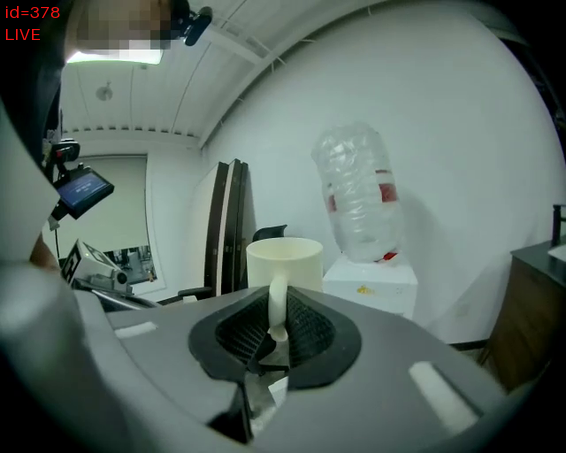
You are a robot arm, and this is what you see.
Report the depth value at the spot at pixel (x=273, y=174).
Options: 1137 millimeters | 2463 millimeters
1137 millimeters
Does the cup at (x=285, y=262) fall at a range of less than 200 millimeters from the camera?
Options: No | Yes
Yes
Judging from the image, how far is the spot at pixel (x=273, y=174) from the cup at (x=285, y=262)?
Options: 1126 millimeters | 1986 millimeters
1126 millimeters
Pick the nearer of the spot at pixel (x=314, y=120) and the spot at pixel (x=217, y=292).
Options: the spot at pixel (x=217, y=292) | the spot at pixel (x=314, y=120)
the spot at pixel (x=314, y=120)
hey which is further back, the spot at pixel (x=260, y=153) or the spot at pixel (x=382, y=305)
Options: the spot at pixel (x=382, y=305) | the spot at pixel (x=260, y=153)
the spot at pixel (x=260, y=153)
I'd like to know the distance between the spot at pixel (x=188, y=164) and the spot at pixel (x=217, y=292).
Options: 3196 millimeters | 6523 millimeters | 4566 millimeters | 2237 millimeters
2237 millimeters
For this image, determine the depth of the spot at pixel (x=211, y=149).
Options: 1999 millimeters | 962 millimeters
1999 millimeters
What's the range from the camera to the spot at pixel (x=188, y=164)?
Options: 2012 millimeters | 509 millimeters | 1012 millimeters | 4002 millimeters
2012 millimeters
